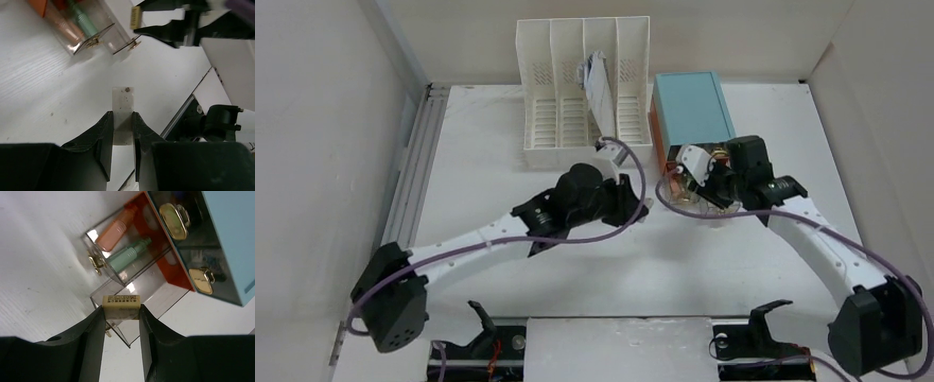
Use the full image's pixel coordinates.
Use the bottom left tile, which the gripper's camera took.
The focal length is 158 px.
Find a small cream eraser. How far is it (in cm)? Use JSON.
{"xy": [121, 304], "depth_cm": 13.3}
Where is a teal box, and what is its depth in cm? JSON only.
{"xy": [235, 242], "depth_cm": 15.3}
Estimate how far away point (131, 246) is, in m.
0.250
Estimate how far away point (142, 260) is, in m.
0.278
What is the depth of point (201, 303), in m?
0.361
